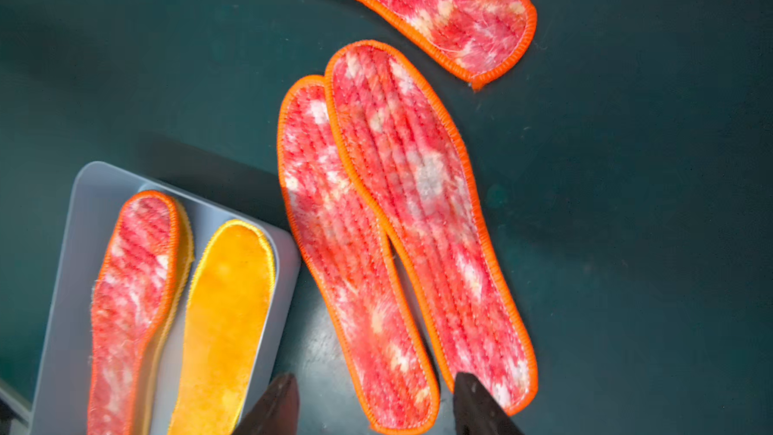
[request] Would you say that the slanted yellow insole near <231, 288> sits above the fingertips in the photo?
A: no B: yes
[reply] B
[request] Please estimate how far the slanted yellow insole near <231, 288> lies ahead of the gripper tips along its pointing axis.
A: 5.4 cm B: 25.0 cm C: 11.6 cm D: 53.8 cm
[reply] C
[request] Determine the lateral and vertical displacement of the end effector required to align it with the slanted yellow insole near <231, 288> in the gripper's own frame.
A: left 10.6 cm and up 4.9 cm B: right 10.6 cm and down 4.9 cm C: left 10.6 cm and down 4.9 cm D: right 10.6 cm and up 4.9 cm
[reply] C
